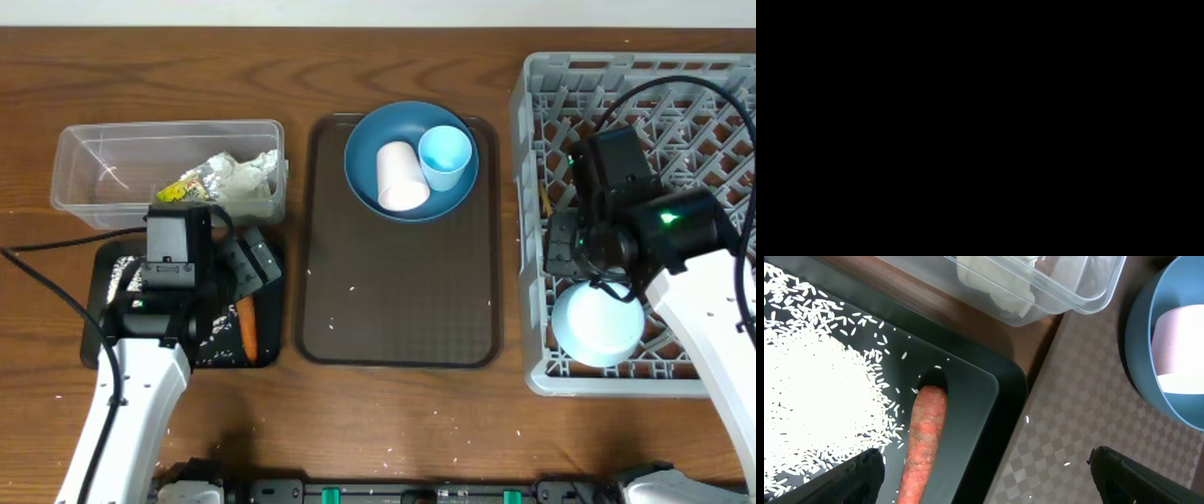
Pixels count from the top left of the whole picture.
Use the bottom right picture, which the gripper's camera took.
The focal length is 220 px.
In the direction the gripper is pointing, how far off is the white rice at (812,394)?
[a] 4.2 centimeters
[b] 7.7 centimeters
b
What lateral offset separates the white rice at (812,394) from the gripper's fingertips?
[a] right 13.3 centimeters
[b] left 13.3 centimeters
b
